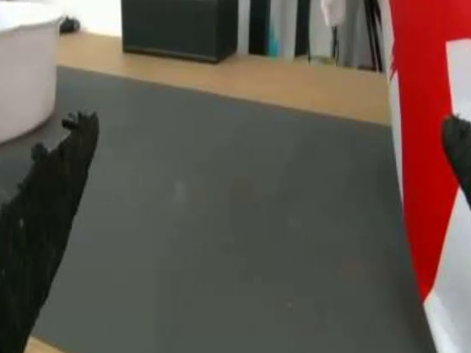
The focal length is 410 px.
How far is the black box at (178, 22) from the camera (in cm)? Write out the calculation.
Actual span ~ 22.4 cm
Endpoints: (122, 18), (237, 27)
Span in the image = sqrt((237 - 122)**2 + (27 - 18)**2) = 115 px
Depth = focal length * actual span / span in the image = 410 * 22.4 / 115 = 79.9 cm
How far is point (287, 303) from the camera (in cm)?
26.2
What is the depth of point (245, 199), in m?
0.36
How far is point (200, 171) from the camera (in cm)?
40.7
